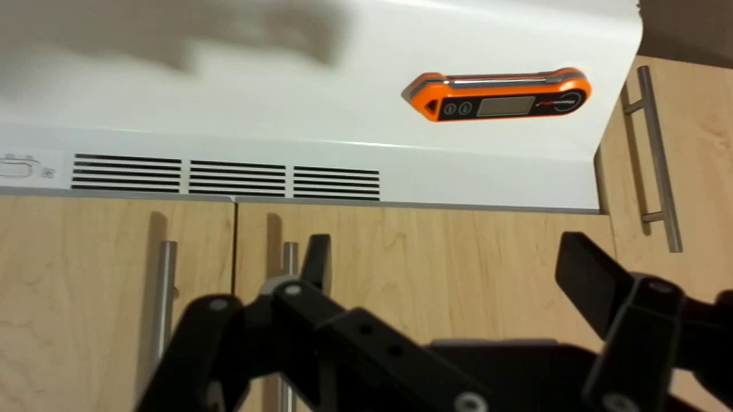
Which is the more distant of the surface at (403, 118) and the surface at (283, 21)?
surface at (403, 118)
Which is the more distant of the handle seen at (290, 256) and the surface at (445, 138)?
surface at (445, 138)
Which is the more distant of the surface at (529, 98) and the surface at (583, 197)?
surface at (583, 197)
Which is the more distant of the surface at (684, 58) and the surface at (536, 296)?
surface at (684, 58)
Taking depth into account, what's the distance between the handle seen at (290, 256) and the surface at (445, 138)? (Unit: cm) A rough figure will do. Digits only.
19
Distance, the surface at (283, 21) to the surface at (684, 58)? (Unit: cm) A rough figure will do. Digits only.
72
